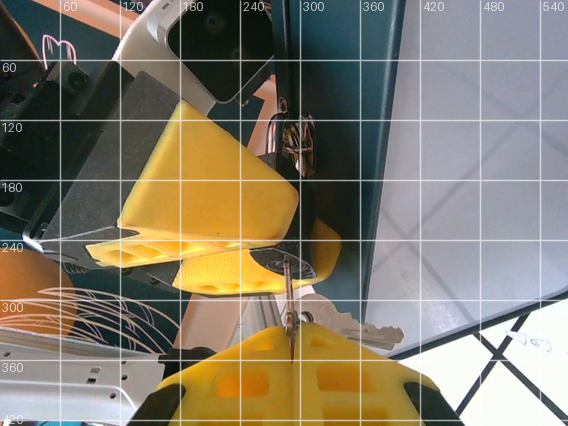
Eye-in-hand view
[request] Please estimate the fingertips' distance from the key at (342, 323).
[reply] 0.7 inches from the fingertips.
